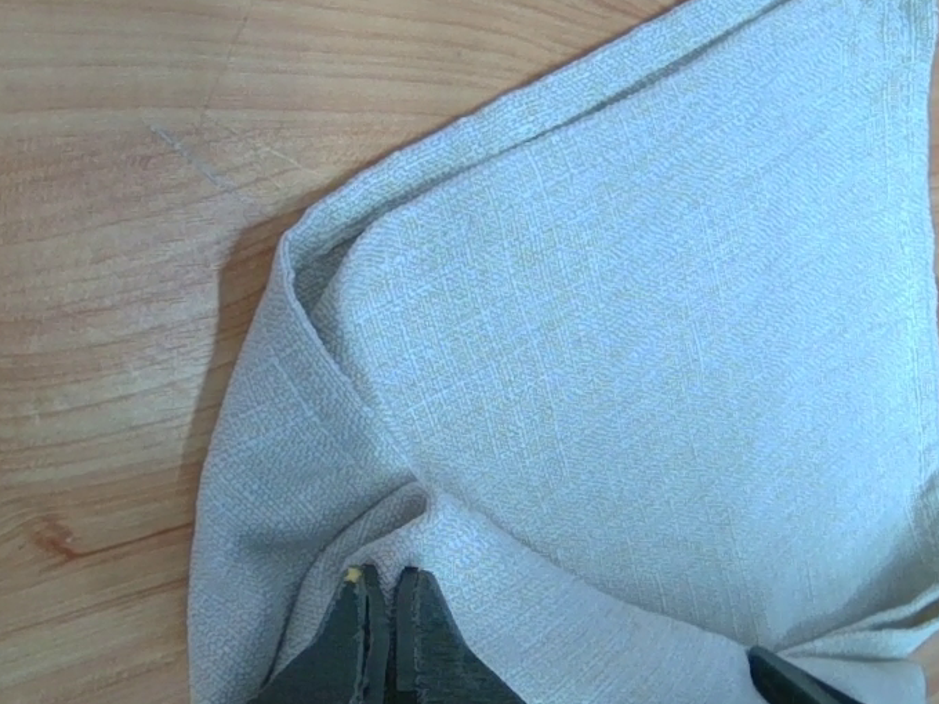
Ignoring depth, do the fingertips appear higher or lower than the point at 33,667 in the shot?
Higher.
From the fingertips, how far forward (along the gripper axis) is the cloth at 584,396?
53 mm.
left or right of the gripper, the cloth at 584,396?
Right.
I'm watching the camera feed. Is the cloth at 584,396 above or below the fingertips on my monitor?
Above.
